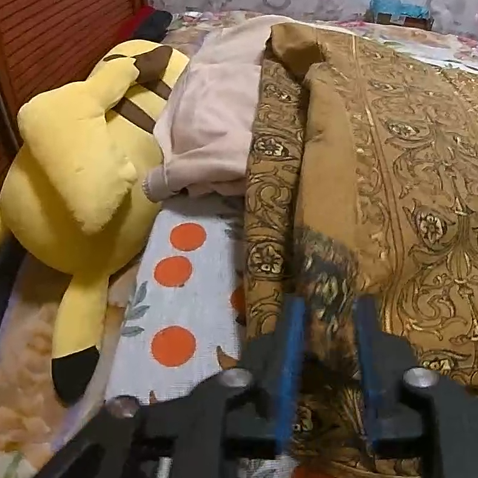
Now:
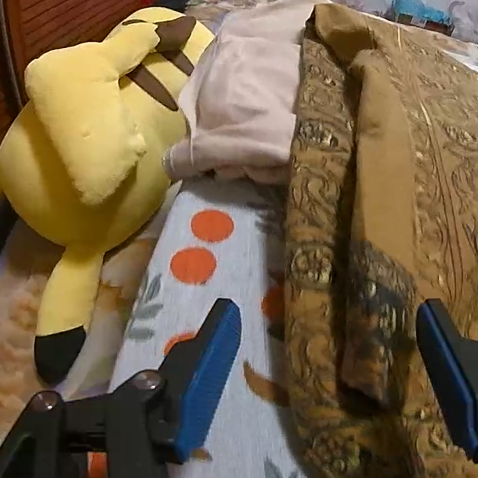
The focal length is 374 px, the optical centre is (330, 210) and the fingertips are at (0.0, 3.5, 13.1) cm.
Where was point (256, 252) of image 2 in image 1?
[226, 255]
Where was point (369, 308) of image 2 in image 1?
[308, 279]
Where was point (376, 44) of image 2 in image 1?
[324, 57]
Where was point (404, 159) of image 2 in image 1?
[345, 158]
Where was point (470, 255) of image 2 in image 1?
[411, 233]
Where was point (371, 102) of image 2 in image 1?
[316, 111]
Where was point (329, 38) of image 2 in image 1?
[285, 56]
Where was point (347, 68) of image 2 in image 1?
[302, 82]
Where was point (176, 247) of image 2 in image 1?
[158, 258]
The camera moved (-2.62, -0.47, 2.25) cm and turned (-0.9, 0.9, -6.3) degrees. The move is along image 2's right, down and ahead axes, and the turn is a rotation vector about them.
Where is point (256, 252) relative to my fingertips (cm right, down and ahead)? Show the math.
In image 1: (226, 255)
Lens distortion: too large to triangulate
Depth: about 16.3 cm
Right of the camera = (x - centre x) * depth / focal length = (256 - 330) * 16.3 / 374 = -3.2 cm
Down from the camera = (y - centre y) * depth / focal length = (252 - 210) * 16.3 / 374 = 1.8 cm
Offset = (right, down, depth) - fingertips = (-3.2, 1.8, 16.3) - (0.0, 3.5, 13.1) = (-3.2, -1.7, 3.2) cm
Between the fingers? no
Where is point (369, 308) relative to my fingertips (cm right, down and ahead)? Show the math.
In image 1: (308, 279)
Lens distortion: small
With the camera's turn undone = (308, 279) rotated by (0.9, -0.9, 6.3) degrees = (295, 270)
Shift in x = 295 - 369 = -74 px
Pixels from centre = 295 - 330 = -35 px
Depth = (focal length * move right - pixels from centre * move ahead) / shift = (374 * (-2.62) - (-35) * 2.25) / (-74) = (-979.88 - (-78.75)) / (-74) = -901.13 / (-74) = 12.2 cm
Right of the camera = (x - centre x) * depth / focal length = (369 - 330) * 12.2 / 374 = 1.3 cm
Down from the camera = (y - centre y) * depth / focal length = (308 - 210) * 12.2 / 374 = 3.2 cm
Offset = (right, down, depth) - fingertips = (1.3, 3.2, 12.2) - (0.0, 3.5, 13.1) = (1.3, -0.3, -0.9) cm
Between the fingers? yes
